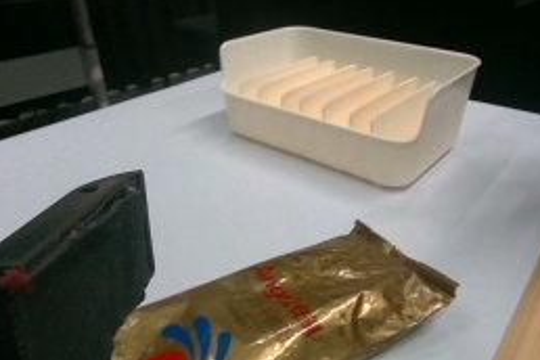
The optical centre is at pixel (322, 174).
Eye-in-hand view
What is the 3D position of the packet relative to the camera, given as x, y, z in millimetres with axes x forward, y left, z up? (210, 44, -80)
